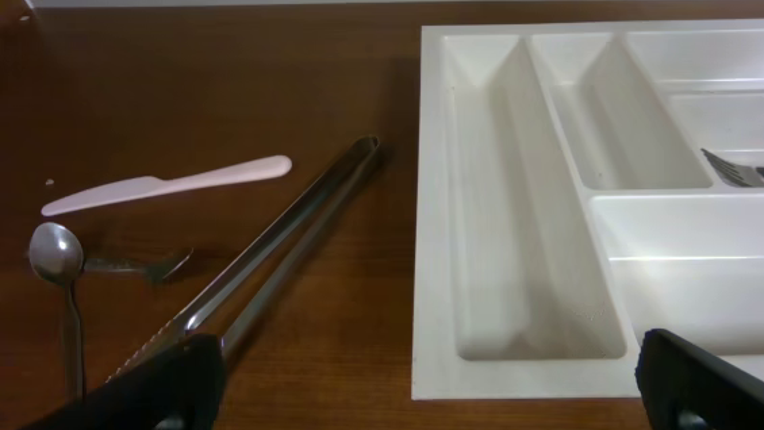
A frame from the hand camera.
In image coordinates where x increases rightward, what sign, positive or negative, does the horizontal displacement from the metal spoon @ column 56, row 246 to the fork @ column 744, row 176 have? Positive.
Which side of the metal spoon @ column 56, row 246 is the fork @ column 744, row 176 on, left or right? Right.
